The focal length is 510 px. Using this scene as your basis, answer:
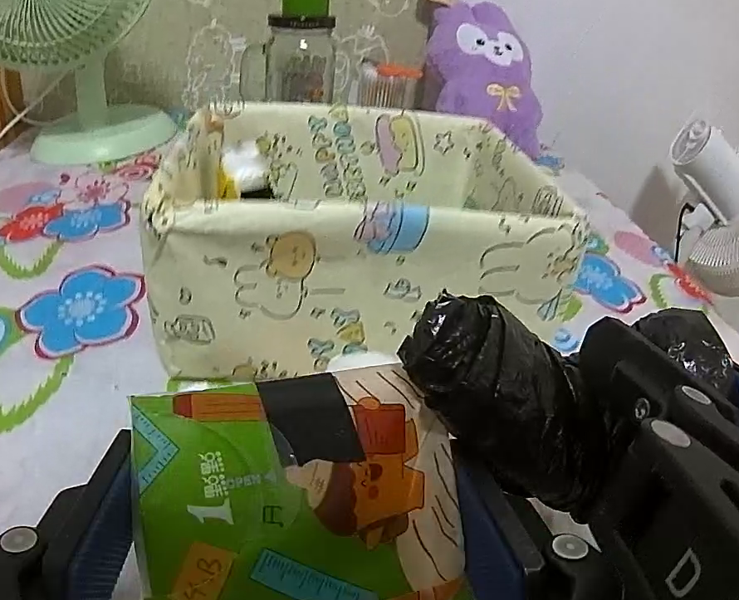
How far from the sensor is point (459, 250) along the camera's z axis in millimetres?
209

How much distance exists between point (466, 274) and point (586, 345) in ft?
0.31

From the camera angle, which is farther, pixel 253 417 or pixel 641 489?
pixel 253 417

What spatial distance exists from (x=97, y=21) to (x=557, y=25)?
609mm

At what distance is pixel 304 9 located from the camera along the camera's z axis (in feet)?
1.52

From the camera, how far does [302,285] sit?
211 mm

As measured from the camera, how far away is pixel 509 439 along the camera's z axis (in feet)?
0.35

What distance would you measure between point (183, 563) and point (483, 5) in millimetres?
702

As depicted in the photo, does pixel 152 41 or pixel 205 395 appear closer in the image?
pixel 205 395

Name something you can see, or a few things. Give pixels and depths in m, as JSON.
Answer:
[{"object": "green printed tissue pack", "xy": [286, 500], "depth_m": 0.093}, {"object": "jar", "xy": [299, 69], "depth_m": 0.490}]

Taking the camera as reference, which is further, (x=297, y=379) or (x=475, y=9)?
(x=475, y=9)

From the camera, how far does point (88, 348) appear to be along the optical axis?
24.7 centimetres

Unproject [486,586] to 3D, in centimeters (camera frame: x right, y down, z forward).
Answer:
(2.3, 5.2, 8.2)

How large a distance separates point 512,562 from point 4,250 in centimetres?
38.8

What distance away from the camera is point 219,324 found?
0.703ft

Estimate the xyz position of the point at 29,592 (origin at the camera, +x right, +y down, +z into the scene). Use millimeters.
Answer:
(-50, 45, 56)

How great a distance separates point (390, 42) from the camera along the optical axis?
0.62 meters

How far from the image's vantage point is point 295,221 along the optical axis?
0.19 m
